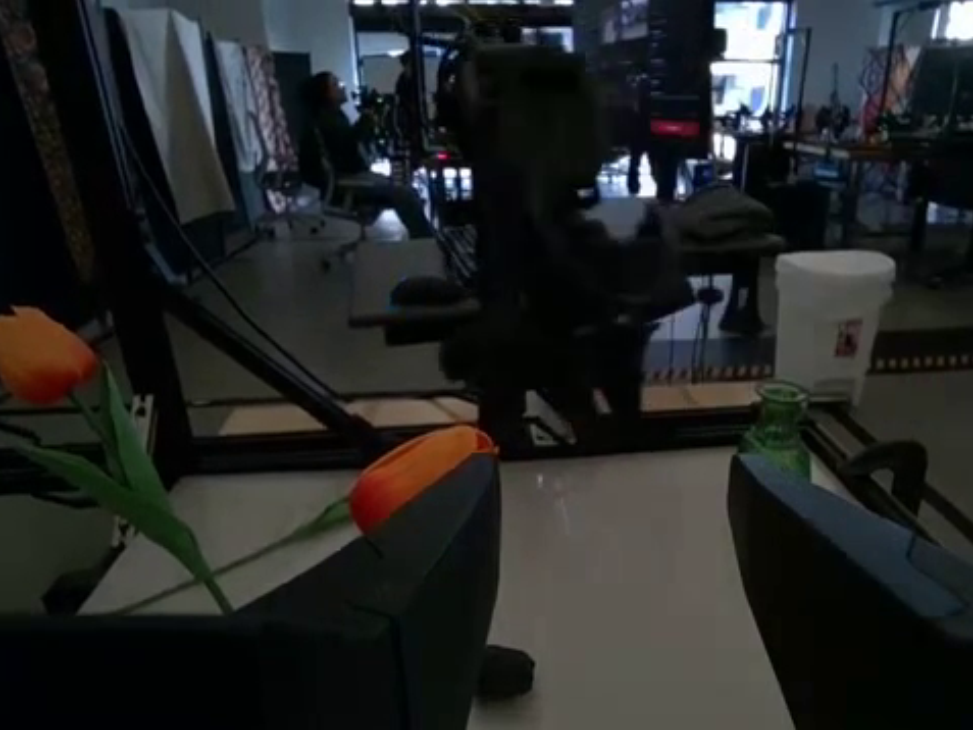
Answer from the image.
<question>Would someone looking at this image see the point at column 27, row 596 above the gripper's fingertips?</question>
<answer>No.</answer>
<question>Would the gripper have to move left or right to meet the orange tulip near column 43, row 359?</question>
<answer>Confirmed: left.</answer>
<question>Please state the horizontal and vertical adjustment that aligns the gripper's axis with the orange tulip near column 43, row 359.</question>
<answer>Move 23.8 centimetres left and 4.4 centimetres down.</answer>
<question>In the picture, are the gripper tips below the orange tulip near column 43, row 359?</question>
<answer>Yes.</answer>
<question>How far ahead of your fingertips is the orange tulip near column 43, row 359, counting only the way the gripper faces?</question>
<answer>About 17.6 centimetres along the axis.</answer>
